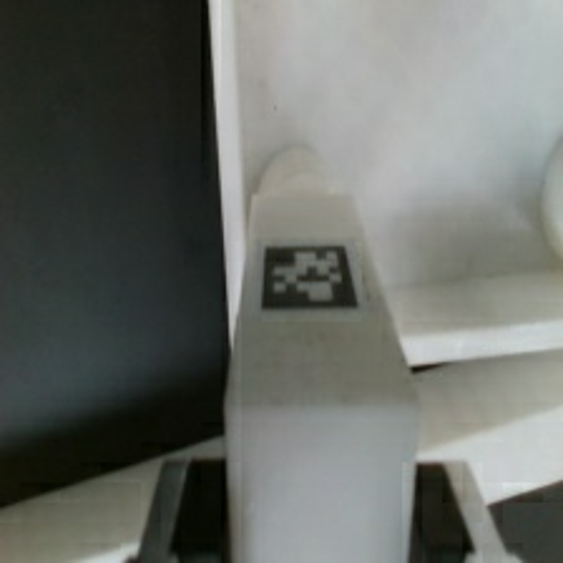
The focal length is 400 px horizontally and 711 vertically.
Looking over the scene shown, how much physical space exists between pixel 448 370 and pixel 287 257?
10.7 centimetres

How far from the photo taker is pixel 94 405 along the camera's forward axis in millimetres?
171

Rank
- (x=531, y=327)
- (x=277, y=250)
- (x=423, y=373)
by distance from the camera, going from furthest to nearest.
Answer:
(x=423, y=373)
(x=531, y=327)
(x=277, y=250)

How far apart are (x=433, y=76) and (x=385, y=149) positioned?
22 mm

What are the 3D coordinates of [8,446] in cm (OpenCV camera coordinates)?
(-12.0, 4.1, 17.3)

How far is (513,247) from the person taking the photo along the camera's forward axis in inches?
6.29

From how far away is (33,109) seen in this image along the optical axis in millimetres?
143

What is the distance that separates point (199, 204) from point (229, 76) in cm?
4.0

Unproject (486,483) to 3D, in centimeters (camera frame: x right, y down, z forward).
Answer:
(7.6, 4.4, 15.0)

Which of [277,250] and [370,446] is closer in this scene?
[370,446]

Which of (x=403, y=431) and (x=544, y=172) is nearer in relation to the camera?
(x=403, y=431)

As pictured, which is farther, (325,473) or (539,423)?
(539,423)

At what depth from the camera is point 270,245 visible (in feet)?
0.285

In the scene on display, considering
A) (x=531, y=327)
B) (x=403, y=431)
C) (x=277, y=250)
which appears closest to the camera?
(x=403, y=431)

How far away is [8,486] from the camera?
0.177 meters

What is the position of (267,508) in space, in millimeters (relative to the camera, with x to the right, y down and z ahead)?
(-3, 20, 62)

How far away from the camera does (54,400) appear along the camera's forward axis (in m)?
0.169

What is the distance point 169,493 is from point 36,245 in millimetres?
111

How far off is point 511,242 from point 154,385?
0.150 metres

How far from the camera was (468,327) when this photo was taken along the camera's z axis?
144 millimetres

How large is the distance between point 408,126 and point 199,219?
0.268ft

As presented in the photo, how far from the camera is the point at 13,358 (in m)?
0.164

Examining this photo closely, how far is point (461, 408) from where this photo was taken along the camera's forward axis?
15.3 centimetres
